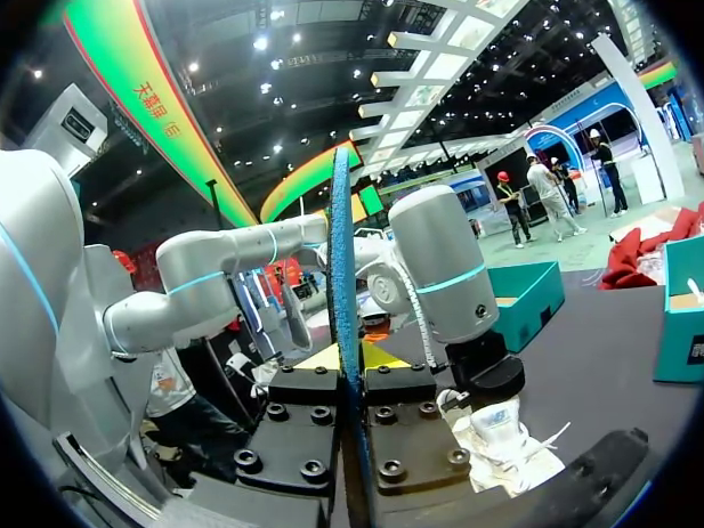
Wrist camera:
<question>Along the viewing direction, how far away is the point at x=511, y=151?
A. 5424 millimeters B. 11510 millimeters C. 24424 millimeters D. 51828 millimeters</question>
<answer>A</answer>
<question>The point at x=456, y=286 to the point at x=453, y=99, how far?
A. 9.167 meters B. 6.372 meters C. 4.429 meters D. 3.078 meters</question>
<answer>A</answer>
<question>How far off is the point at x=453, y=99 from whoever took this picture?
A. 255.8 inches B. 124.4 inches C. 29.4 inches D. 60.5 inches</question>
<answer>A</answer>
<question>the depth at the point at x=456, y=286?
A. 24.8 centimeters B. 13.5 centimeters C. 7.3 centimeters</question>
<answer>A</answer>
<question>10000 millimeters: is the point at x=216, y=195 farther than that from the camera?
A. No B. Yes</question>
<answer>A</answer>
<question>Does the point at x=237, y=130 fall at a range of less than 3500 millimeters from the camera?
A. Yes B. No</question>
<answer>B</answer>
